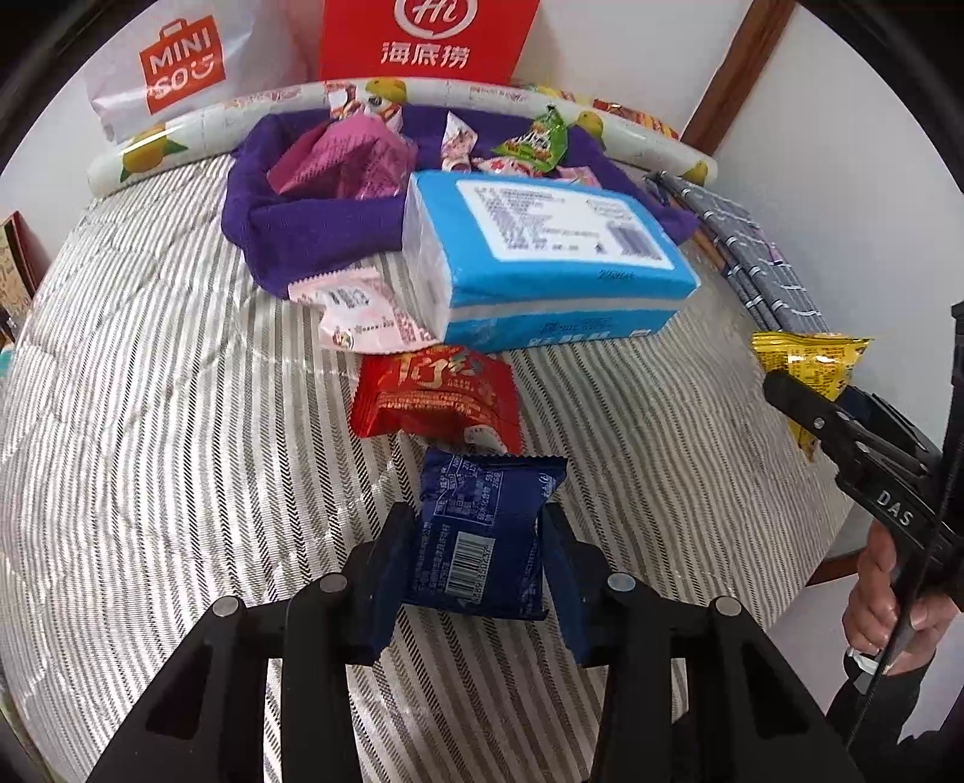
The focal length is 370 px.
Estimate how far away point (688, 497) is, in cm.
17.9
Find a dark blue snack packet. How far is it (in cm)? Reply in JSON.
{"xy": [476, 547], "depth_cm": 11.0}
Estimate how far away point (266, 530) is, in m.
0.125
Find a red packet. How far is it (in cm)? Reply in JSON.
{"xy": [443, 393], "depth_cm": 14.0}
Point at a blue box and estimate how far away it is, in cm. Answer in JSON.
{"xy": [510, 262], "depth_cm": 14.0}
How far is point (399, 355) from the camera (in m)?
0.154
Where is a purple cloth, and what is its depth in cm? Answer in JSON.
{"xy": [289, 240], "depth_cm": 16.1}
